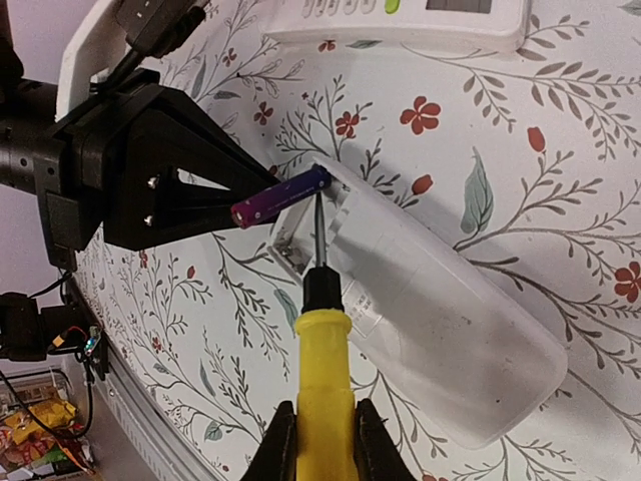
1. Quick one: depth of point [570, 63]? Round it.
4 inches.
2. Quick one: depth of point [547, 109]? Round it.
4 inches.
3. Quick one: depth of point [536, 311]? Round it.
4 inches.
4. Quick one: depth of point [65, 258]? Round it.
5 inches.
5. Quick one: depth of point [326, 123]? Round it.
6 inches.
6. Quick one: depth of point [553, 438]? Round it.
4 inches.
